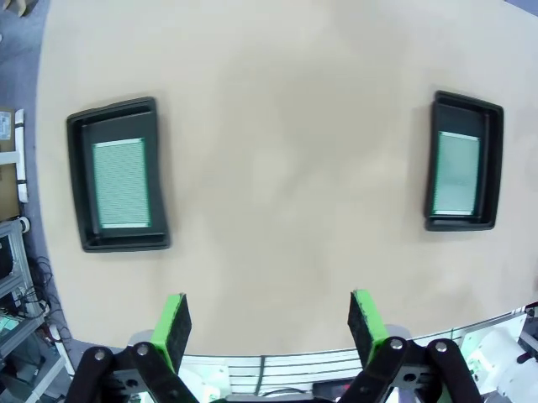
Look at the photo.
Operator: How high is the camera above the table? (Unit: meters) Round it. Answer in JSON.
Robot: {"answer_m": 0.38}
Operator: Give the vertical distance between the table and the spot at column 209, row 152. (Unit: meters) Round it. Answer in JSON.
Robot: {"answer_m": 0.00}
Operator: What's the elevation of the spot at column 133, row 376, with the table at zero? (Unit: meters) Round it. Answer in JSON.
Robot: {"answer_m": 0.31}
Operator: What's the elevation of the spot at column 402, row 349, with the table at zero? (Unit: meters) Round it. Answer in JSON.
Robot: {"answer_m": 0.31}
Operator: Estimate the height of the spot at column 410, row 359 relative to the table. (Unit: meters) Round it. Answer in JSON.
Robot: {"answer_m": 0.31}
